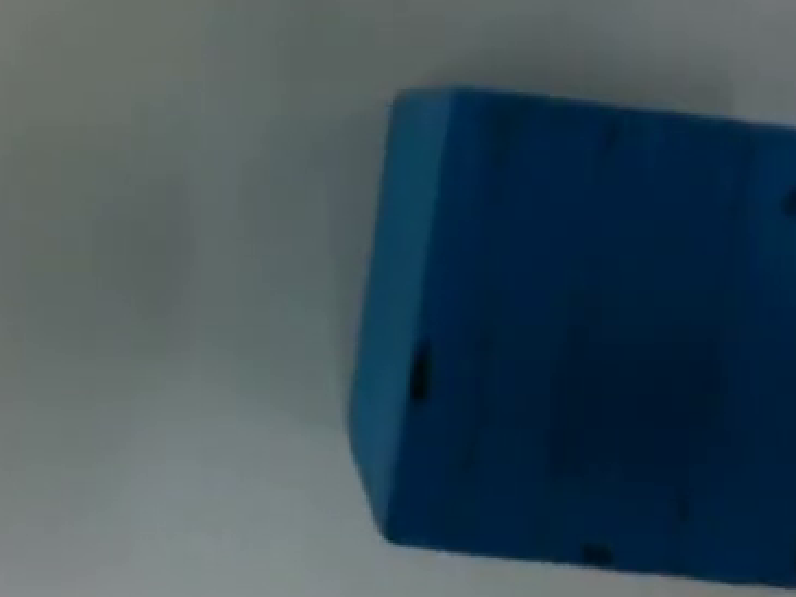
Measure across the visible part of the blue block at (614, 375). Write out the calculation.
Real size ≈ 4.9 cm
Edge pixels: (591, 568), (647, 109)
Apparent size = sqrt((647 - 591)^2 + (568 - 109)^2) = 462 px
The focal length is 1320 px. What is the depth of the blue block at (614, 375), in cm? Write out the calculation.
Depth = focal length * real size / apparent size = 1320 * 4.9 / 462 = 14.0 cm
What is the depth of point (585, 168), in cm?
13.8
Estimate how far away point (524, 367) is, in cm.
14.2
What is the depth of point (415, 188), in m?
0.156
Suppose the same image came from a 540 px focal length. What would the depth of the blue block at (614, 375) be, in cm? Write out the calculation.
Depth = focal length * real size / apparent size = 540 * 4.9 / 462 = 5.7 cm
